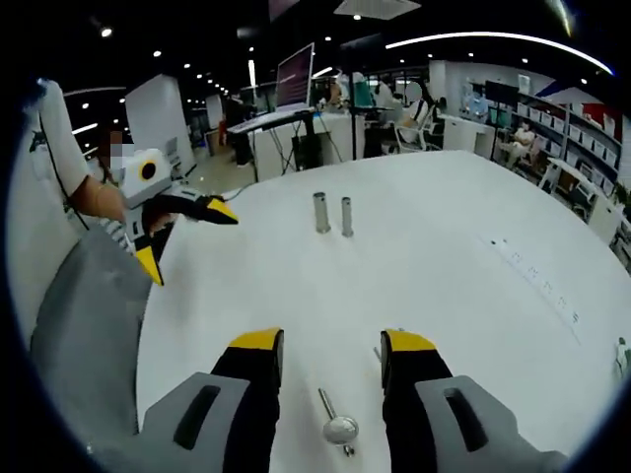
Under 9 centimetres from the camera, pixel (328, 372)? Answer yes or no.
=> no
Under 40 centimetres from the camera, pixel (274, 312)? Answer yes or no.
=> yes
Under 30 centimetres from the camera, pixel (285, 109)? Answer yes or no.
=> no
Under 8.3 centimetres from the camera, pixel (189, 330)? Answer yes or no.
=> no
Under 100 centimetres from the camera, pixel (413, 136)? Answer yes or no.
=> no
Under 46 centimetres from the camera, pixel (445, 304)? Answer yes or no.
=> yes
